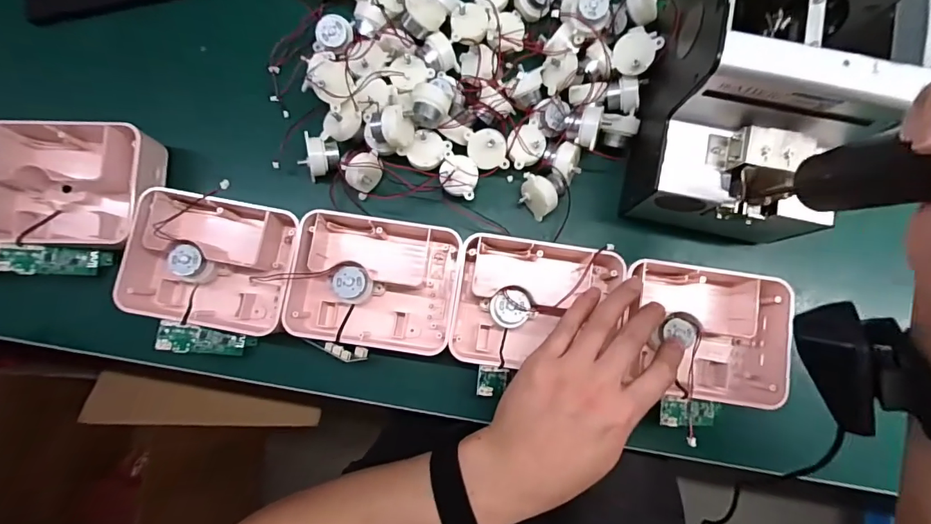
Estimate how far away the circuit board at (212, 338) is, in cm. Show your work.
Edge pixels: (158, 327), (256, 345)
Actual span ~ 8.0 cm
Span in the image = sqrt((256 - 158)**2 + (345 - 327)**2) = 100 px
Focal length ~ 460 px
Depth = focal length * actual span / span in the image = 460 * 8.0 / 100 = 36.8 cm
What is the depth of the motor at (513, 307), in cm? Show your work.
Edge pixels: (490, 317), (530, 298)
Actual span ~ 3.5 cm
Span in the image = sqrt((530 - 490)**2 + (317 - 298)**2) = 44 px
Depth = focal length * actual span / span in the image = 460 * 3.5 / 44 = 36.6 cm
